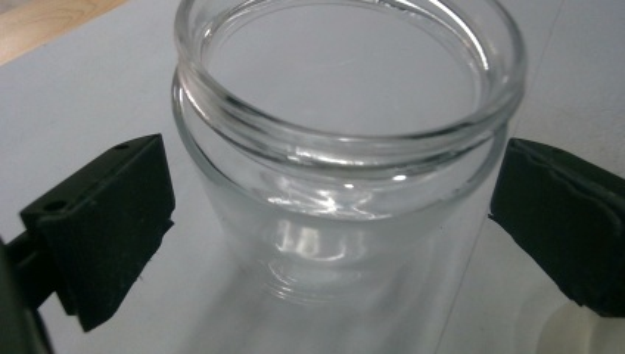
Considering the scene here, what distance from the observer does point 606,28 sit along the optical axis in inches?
11.00

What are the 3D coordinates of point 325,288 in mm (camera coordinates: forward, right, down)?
(140, 6, 49)

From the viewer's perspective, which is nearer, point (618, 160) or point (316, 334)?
point (316, 334)

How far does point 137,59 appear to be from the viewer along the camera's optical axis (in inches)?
8.49

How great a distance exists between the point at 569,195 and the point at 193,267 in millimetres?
135

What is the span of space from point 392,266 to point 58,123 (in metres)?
0.199

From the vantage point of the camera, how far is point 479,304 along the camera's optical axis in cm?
13.8

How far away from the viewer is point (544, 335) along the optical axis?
0.133 m

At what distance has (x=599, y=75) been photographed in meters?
0.238

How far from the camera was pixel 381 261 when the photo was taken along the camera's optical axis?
146 millimetres

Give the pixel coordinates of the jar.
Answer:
[339, 148]

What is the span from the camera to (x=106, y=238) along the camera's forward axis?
2.50 inches

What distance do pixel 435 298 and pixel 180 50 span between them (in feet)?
0.700

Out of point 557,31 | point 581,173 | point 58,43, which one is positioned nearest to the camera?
point 581,173

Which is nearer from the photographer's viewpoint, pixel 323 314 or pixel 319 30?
pixel 323 314

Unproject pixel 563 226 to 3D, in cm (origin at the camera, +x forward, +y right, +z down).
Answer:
(6.6, 5.3, 1.0)

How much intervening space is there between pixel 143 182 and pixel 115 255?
0.017 metres

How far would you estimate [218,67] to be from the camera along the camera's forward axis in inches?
8.77
